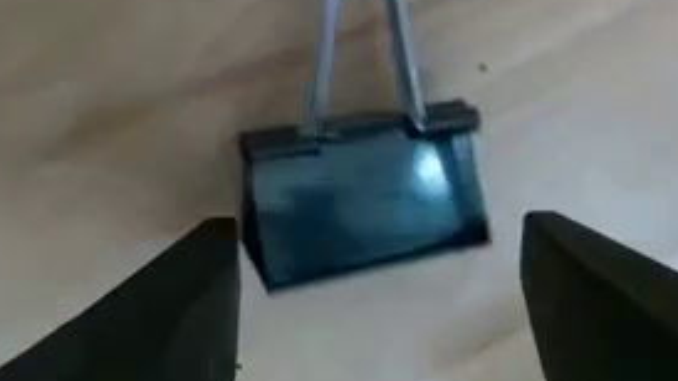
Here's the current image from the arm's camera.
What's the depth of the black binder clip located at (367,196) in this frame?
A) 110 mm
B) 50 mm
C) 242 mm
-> A
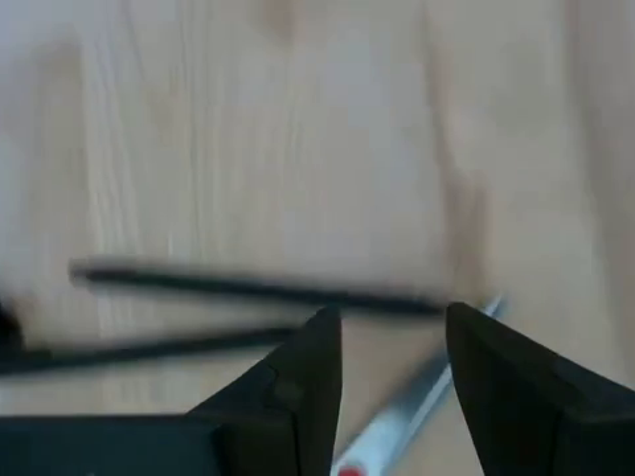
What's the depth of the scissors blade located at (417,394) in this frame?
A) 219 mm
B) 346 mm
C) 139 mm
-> C
